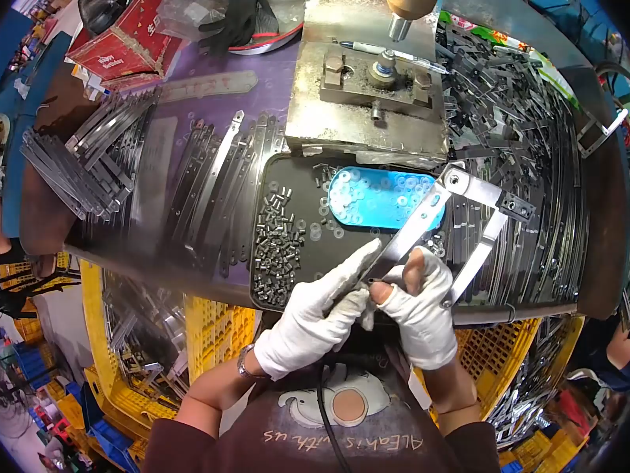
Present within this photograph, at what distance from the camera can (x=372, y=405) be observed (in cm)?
22.1

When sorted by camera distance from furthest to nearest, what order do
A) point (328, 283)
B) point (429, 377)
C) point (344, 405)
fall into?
point (429, 377), point (344, 405), point (328, 283)

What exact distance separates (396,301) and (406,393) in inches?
7.90

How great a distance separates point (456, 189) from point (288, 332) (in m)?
0.179

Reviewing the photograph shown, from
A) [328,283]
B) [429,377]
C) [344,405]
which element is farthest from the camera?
[429,377]

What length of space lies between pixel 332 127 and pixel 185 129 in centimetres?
29.4

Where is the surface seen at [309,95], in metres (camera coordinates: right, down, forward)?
(-0.005, -0.150, 0.227)

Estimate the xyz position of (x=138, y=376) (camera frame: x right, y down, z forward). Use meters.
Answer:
(-0.631, 0.513, 0.591)

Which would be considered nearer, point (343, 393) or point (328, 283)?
point (328, 283)

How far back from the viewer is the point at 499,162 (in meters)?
0.351

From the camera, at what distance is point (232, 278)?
0.372 m

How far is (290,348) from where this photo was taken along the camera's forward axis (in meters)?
0.204

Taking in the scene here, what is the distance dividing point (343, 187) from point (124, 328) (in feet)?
2.373

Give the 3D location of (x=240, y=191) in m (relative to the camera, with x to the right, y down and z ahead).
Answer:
(-0.115, -0.069, 0.357)

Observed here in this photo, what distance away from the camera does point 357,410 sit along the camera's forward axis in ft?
0.711

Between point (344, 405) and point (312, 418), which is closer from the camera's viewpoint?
point (312, 418)

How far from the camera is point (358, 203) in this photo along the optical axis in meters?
0.291

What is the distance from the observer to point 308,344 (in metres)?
0.199

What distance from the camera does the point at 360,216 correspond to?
29.2 centimetres

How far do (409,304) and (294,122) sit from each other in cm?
20.4

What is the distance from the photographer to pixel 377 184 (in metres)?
0.290

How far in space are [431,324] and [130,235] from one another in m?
0.504

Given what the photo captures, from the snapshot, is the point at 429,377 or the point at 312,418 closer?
the point at 312,418
